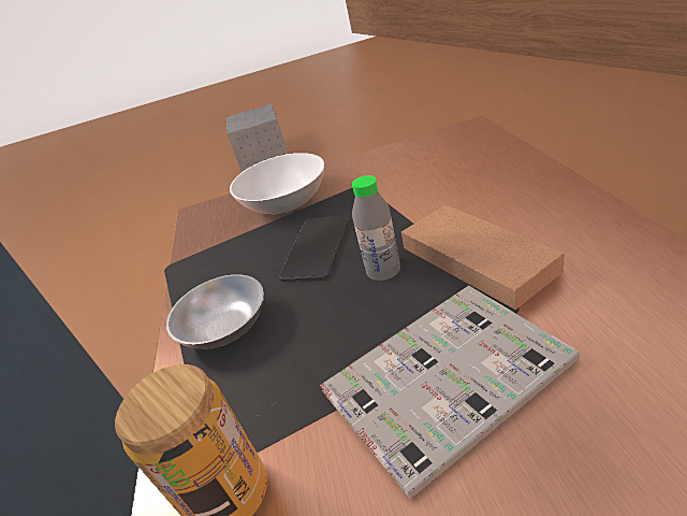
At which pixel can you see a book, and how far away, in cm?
(444, 385), 46.5 cm

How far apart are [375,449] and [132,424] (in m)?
0.208

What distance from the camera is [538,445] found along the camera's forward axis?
0.408 meters

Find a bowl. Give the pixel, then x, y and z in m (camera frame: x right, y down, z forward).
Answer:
(216, 312), at (-0.177, 0.075, 0.652)

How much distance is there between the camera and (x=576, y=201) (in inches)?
26.78

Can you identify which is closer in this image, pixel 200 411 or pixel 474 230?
pixel 200 411

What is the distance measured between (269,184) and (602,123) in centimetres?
191.7

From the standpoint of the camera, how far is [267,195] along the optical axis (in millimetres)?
908

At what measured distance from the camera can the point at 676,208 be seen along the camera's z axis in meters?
1.585

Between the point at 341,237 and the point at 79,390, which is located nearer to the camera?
the point at 341,237

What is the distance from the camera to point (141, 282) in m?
1.970

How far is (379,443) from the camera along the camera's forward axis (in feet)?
1.412

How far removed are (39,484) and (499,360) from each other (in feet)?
2.738

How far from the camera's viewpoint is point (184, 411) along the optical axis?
0.341 metres

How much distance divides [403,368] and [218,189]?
2.249 m

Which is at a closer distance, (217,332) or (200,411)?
(200,411)

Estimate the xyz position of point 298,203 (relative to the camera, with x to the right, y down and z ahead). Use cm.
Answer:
(-7.7, -9.4, 81.4)

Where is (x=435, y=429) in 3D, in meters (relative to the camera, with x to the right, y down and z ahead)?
(0.084, 0.157, 0.429)

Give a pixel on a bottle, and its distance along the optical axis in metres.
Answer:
(375, 230), 0.587 metres

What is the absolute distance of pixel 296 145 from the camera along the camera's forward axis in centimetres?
282.5

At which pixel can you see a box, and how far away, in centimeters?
(484,255), 58.0 centimeters
